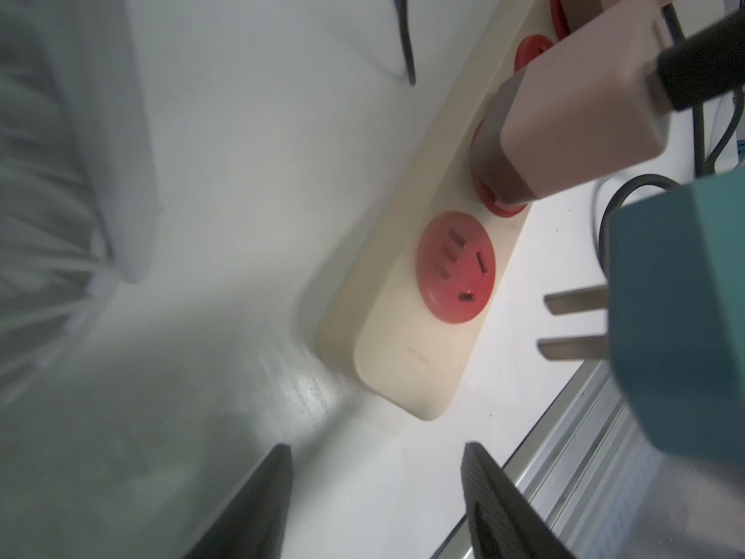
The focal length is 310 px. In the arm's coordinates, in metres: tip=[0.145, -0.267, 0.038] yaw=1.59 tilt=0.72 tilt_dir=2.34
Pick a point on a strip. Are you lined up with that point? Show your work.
Strip: at (403, 358)
Spot straight below the gripper: (336, 420)
Error right in the picture ≈ 0.010 m
Error up in the picture ≈ 0.026 m
Picture right, in the arm's axes = (cos(yaw), sin(yaw)) = (cos(1.59), sin(1.59)) = (-0.019, 1.000)
Picture up, in the arm's axes = (-sin(yaw), cos(yaw)) = (-1.000, -0.019)
Move = error right × picture right + error up × picture up = 0.010 × (-0.019, 1.000) + 0.026 × (-1.000, -0.019) = (-0.026, 0.010) m
New position = tip + move = (0.145, -0.267) + (-0.026, 0.010) = (0.119, -0.257) m
Distance to move = √((-0.026)² + 0.010²) = 0.028 m
Lined up (within 0.02 m)? 0.028 ≥ 0.02, so no
